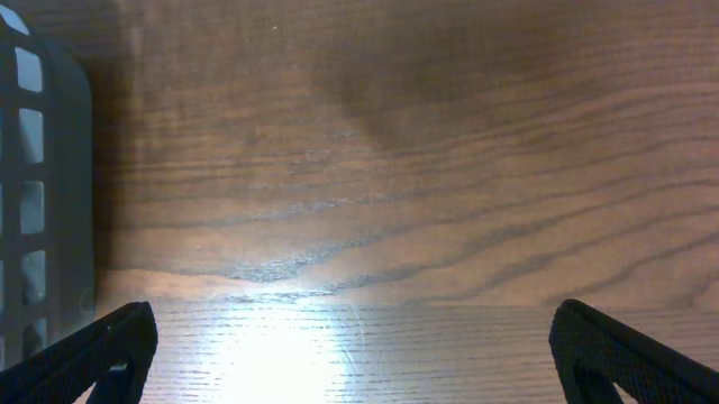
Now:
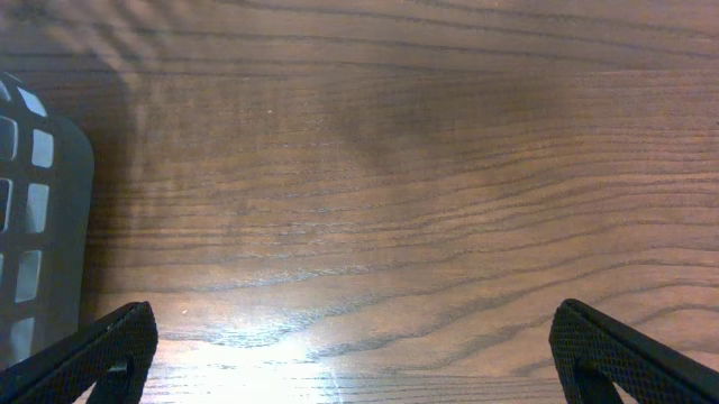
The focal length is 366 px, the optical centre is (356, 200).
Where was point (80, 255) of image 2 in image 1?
[87, 191]
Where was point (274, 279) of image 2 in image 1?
[288, 211]
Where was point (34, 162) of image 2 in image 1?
[21, 85]
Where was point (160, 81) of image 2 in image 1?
[153, 1]
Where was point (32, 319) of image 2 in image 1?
[42, 252]
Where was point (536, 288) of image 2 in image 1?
[571, 214]
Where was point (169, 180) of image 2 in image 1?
[171, 109]
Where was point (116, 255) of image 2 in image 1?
[124, 191]
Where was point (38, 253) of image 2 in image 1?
[40, 184]
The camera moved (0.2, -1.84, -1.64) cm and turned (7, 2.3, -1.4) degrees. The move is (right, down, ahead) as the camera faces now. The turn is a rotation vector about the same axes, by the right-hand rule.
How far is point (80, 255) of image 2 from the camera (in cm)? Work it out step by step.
Match in image 1: (87, 191)
Lens distortion: small
Without the rotation = (87, 191) rotated by (-7, -2.3, 1.4) degrees = (62, 229)
Disparity in y = 229 - 255 = -26 px
Pixels from centre = 229 - 200 = 29 px
Depth = (focal length × move down - pixels from centre × move ahead) / disparity = (366 × (-1.84) - 29 × (-1.64)) / (-26) = (-673.44 - (-47.56)) / (-26) = -625.88 / (-26) = 24.1 cm
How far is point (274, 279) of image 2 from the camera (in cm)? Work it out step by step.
Match in image 1: (288, 211)
Lens distortion: small
Without the rotation = (288, 211) rotated by (-7, -2.3, 1.4) degrees = (271, 255)
Disparity in y = 255 - 279 = -24 px
Pixels from centre = 255 - 200 = 55 px
Depth = (focal length × move down - pixels from centre × move ahead) / disparity = (366 × (-1.84) - 55 × (-1.64)) / (-24) = (-673.44 - (-90.2)) / (-24) = -583.24 / (-24) = 24.3 cm
